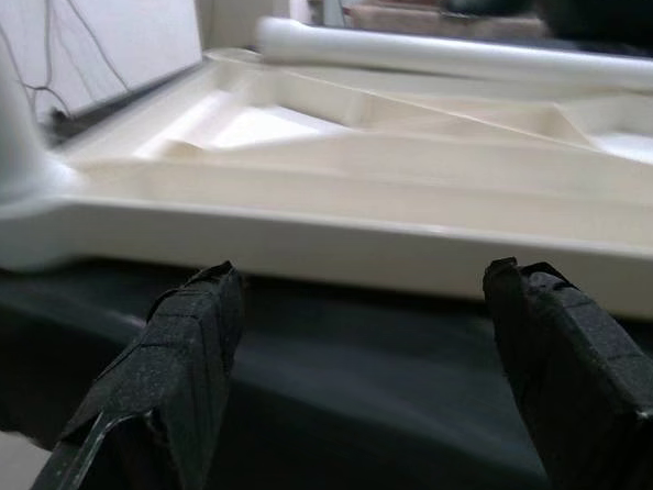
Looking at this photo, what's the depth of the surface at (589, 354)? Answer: Depth: 6.6 centimeters.
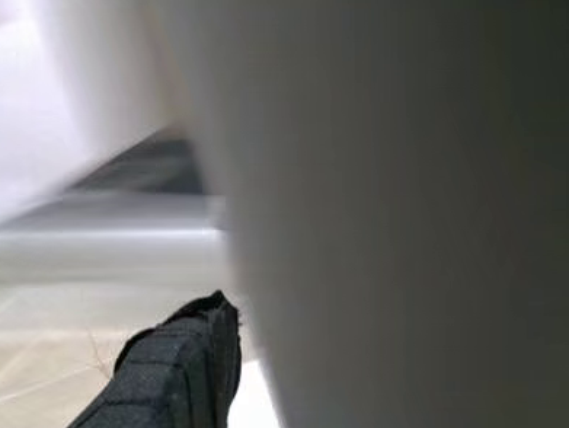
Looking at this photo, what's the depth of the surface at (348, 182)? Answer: Depth: 5.2 centimeters.
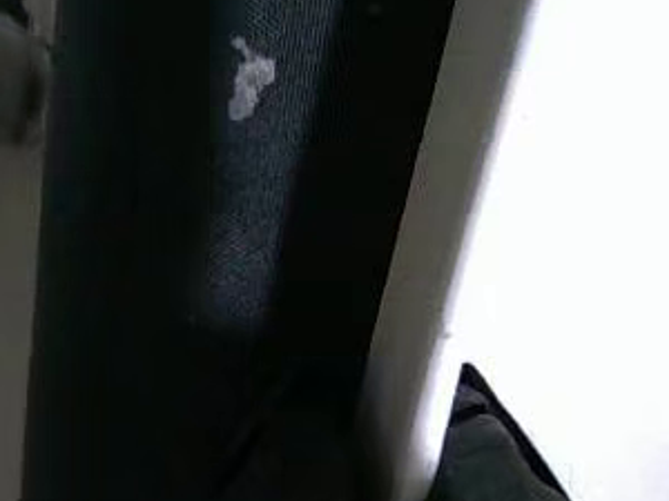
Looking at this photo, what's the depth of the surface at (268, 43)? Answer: Depth: 10.9 centimeters.
